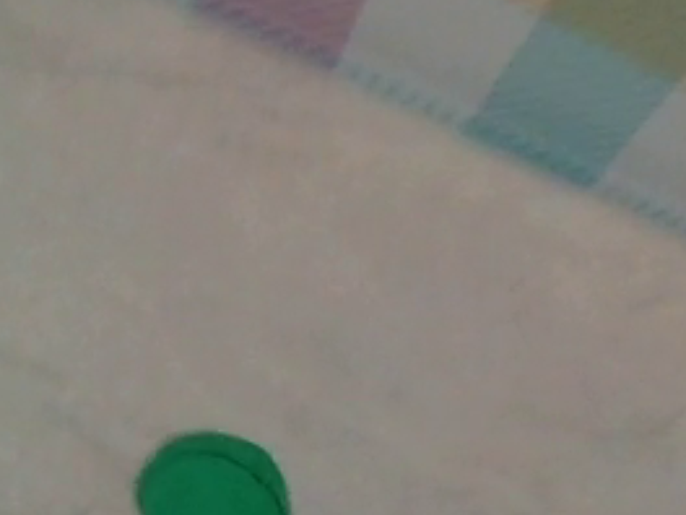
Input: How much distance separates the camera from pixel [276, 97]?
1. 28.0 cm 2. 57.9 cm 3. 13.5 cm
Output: 2
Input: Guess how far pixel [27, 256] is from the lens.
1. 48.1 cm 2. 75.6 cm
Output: 1
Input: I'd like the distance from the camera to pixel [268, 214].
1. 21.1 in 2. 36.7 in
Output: 1
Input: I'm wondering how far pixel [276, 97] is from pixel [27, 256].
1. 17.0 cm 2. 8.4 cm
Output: 1
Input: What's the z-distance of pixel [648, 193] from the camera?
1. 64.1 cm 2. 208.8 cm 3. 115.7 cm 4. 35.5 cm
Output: 1
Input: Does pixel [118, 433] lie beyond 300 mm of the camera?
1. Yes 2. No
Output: 1
